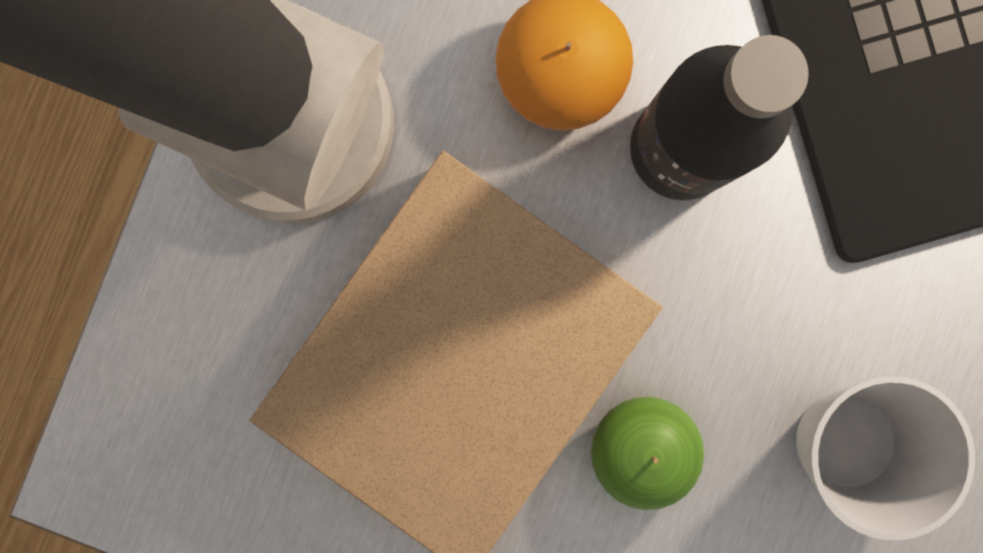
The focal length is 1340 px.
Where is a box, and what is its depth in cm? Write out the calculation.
Location: (455, 362)
Edges: (359, 499), (552, 229)
Size in pixels = √((552 − 359)² + (499 − 229)²) = 332 px
Real size ≈ 17.1 cm
Depth = focal length × real size ÷ size in pixels = 1340 × 17.1 ÷ 332 = 69.0 cm
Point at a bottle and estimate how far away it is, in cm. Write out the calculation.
Location: (718, 117)
Edges: (670, 76), (773, 155)
Size in pixels = √((773 − 670)² + (155 − 76)²) = 130 px
Real size ≈ 5.9 cm
Depth = focal length × real size ÷ size in pixels = 1340 × 5.9 ÷ 130 = 60.8 cm
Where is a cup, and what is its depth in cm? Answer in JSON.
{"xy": [888, 456], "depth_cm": 74.1}
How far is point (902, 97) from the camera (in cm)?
73.9
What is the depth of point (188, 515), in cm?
74.4
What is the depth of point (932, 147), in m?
0.738
